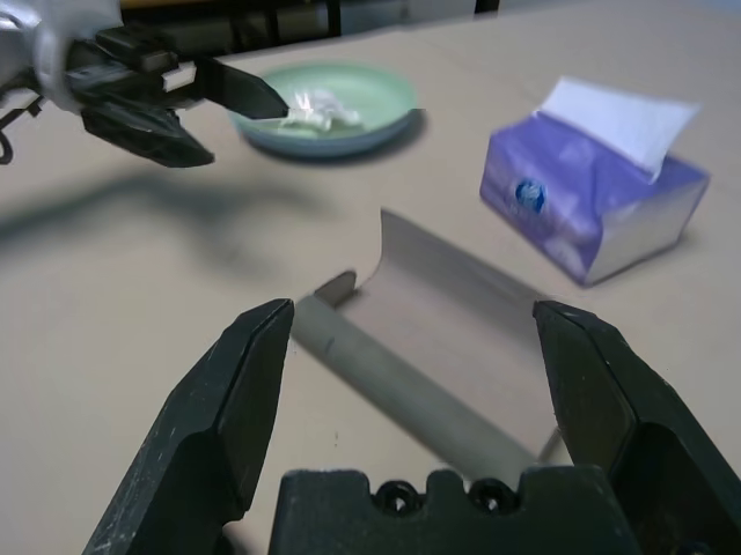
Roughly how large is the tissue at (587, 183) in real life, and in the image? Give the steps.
Actual span ≈ 14.3 cm
Endpoints: (486, 162), (696, 206)
Span in pixels = √((696 - 486)² + (206 - 162)²) = 215 px
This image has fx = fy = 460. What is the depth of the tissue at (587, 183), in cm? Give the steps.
Distance = focal length × actual span / span in pixels = 460 × 14.3 / 215 = 30.6 cm
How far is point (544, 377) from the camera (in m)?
0.251
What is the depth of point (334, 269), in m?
0.313
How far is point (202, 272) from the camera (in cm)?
30.8
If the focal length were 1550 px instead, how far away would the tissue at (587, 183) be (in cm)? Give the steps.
Distance = focal length × actual span / span in pixels = 1550 × 14.3 / 215 = 103.1 cm
